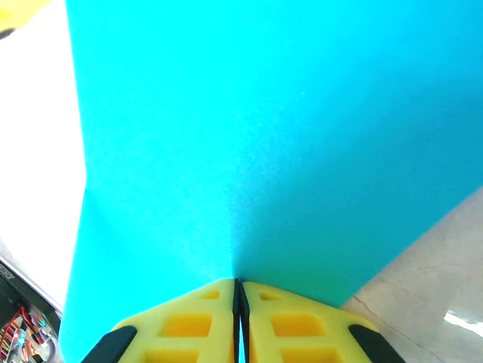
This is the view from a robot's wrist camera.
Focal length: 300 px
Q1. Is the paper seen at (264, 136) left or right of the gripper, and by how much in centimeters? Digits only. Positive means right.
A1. 0.4

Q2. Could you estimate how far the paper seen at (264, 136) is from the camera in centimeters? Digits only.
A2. 6.0

